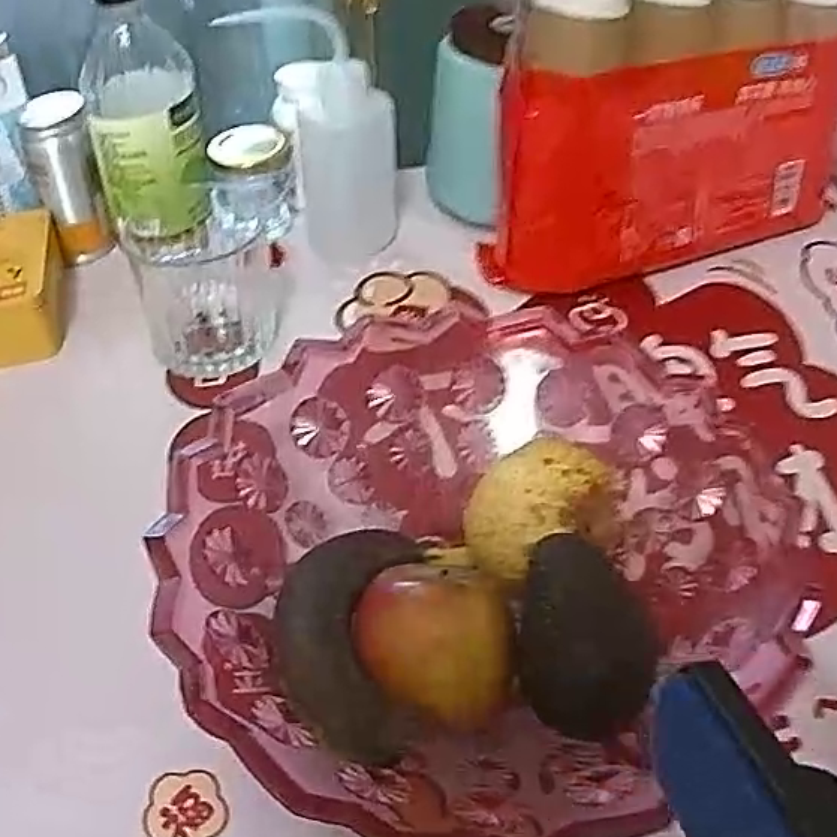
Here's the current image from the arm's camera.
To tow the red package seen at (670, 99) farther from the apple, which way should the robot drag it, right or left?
right
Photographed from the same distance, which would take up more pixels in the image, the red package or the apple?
the red package
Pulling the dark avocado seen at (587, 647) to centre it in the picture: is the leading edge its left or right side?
left
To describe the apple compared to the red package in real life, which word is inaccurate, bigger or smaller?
bigger
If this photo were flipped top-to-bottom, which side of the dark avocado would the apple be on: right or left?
left
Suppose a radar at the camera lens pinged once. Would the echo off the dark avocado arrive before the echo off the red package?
yes
